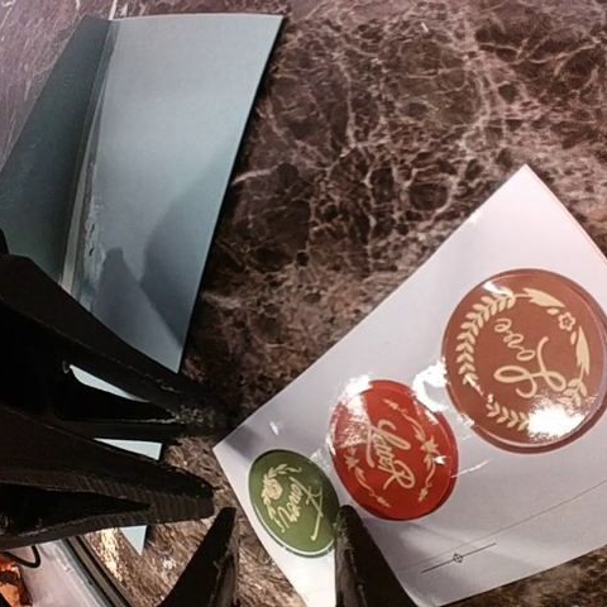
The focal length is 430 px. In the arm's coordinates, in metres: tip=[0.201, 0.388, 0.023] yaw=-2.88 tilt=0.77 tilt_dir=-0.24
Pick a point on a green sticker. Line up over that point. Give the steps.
Green sticker: at (295, 502)
Going straight down, the gripper lands at: (317, 504)
Error right in the image ≈ -0.008 m
Error up in the image ≈ -0.002 m
Image right, in the arm's axes = (cos(yaw), sin(yaw)) = (cos(-2.88), sin(-2.88)) = (-0.966, -0.259)
Image up, in the arm's axes = (-sin(yaw), cos(yaw)) = (0.259, -0.966)
Move = error right × image right + error up × image up = -0.008 × (-0.966, -0.259) + (-0.002) × (0.259, -0.966) = (0.007, 0.004) m
Target = tip + move = (0.201, 0.388) + (0.007, 0.004) = (0.208, 0.392) m
Distance to move = √(0.007² + 0.004²) = 0.008 m
Lined up before the move (within 0.02 m)? 0.008 < 0.02, so yes
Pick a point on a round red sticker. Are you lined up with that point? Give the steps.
Round red sticker: at (393, 449)
Going straight down, the gripper lands at: (317, 504)
Error right in the image ≈ 0.019 m
Error up in the image ≈ 0.022 m
Image right, in the arm's axes = (cos(yaw), sin(yaw)) = (cos(-2.88), sin(-2.88)) = (-0.966, -0.259)
Image up, in the arm's axes = (-sin(yaw), cos(yaw)) = (0.259, -0.966)
Move = error right × image right + error up × image up = 0.019 × (-0.966, -0.259) + 0.022 × (0.259, -0.966) = (-0.013, -0.026) m
Target = tip + move = (0.201, 0.388) + (-0.013, -0.026) = (0.188, 0.362) m
Distance to move = √((-0.013)² + (-0.026)²) = 0.029 m
Lined up (within 0.02 m)? 0.029 ≥ 0.02, so no
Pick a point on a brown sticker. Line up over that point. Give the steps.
Brown sticker: at (529, 340)
Going straight down, the gripper lands at: (317, 504)
Error right in the image ≈ 0.046 m
Error up in the image ≈ 0.048 m
Image right, in the arm's axes = (cos(yaw), sin(yaw)) = (cos(-2.88), sin(-2.88)) = (-0.966, -0.259)
Image up, in the arm's axes = (-sin(yaw), cos(yaw)) = (0.259, -0.966)
Move = error right × image right + error up × image up = 0.046 × (-0.966, -0.259) + 0.048 × (0.259, -0.966) = (-0.032, -0.058) m
Target = tip + move = (0.201, 0.388) + (-0.032, -0.058) = (0.169, 0.330) m
Distance to move = √((-0.032)² + (-0.058)²) = 0.066 m
Lined up before the move (within 0.02 m)? 0.066 ≥ 0.02, so no
